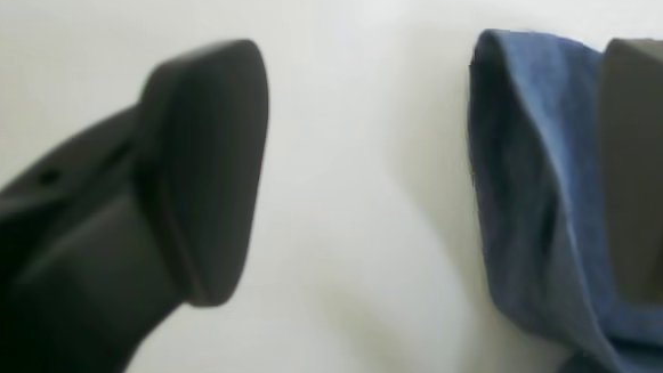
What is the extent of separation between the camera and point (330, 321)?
0.635 ft

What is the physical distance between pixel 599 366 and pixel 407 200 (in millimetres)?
76

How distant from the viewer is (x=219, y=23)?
19.1cm

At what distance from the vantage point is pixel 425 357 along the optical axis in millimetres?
192

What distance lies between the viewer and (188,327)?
19.7 centimetres

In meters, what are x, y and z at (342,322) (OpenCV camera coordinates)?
(0.004, 0.040, 0.193)

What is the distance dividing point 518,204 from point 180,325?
4.11 inches

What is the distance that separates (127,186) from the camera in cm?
8.3

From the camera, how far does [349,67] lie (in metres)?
0.19

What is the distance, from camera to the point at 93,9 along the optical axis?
19.4 cm

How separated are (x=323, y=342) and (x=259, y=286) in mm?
25

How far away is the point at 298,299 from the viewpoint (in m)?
0.19

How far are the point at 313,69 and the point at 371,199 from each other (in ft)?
0.14

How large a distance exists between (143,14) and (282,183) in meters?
0.07

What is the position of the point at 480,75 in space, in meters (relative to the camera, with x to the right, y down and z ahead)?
(0.046, -0.034, 0.183)

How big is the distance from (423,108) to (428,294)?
0.06 meters

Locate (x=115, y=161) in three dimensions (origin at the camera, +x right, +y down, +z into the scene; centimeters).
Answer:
(-2.7, -0.4, 8.7)

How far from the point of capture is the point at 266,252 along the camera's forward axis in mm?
193
